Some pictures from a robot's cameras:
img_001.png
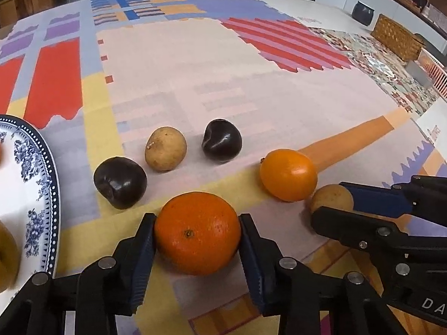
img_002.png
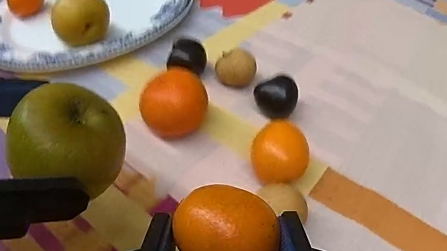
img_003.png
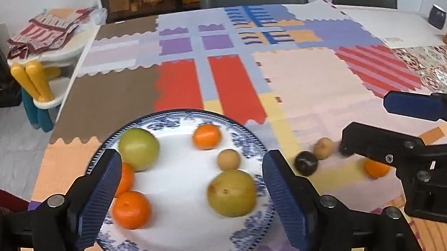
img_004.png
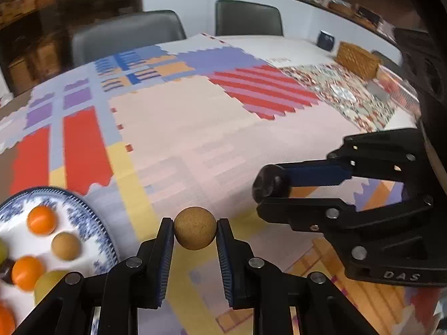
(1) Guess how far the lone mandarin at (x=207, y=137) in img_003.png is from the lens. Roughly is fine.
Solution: The lone mandarin at (x=207, y=137) in img_003.png sits about 28 centimeters away.
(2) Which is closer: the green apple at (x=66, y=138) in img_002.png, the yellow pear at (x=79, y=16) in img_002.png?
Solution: The green apple is nearer.
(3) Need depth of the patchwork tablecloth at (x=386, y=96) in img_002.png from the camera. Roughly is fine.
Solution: The camera is 26 centimeters from the patchwork tablecloth at (x=386, y=96) in img_002.png.
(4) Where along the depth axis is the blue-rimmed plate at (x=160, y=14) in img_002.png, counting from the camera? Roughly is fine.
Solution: That's 30 centimeters.
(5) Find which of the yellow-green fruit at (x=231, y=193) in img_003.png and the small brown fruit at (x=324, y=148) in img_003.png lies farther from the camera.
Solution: The small brown fruit is the more distant one.
